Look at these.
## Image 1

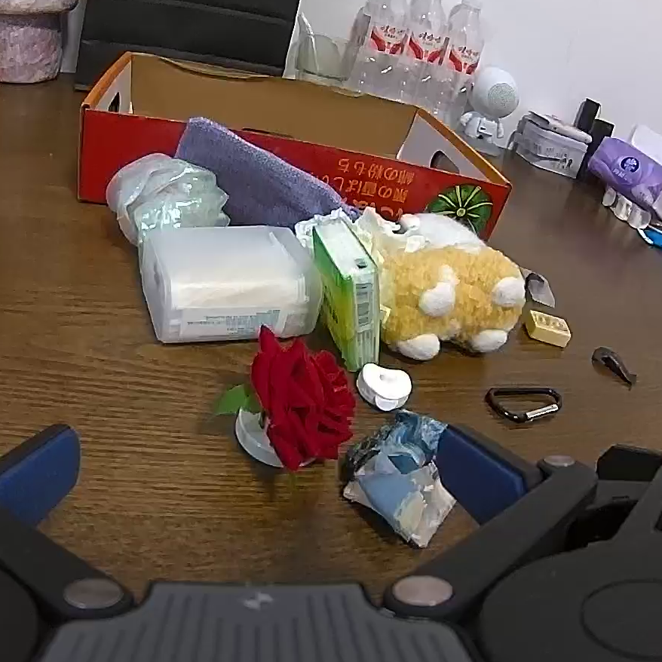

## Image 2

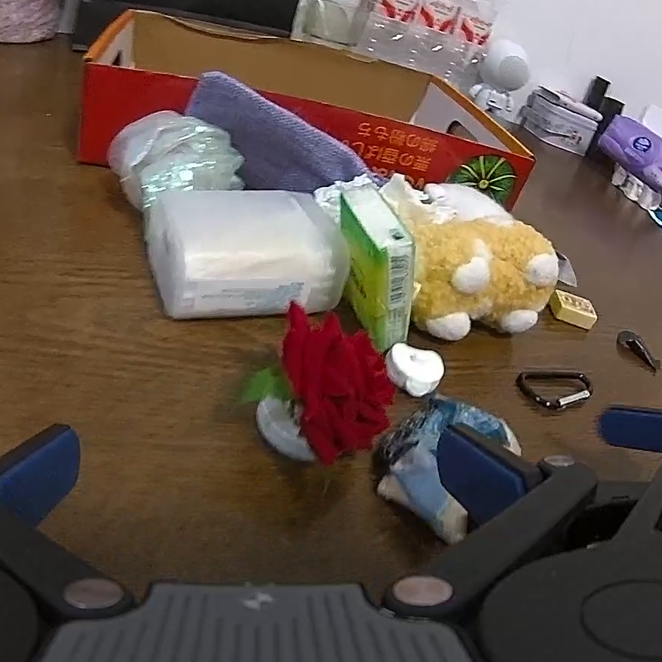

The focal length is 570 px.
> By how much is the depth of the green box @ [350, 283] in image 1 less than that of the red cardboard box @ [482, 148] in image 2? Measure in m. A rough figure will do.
0.11 metres
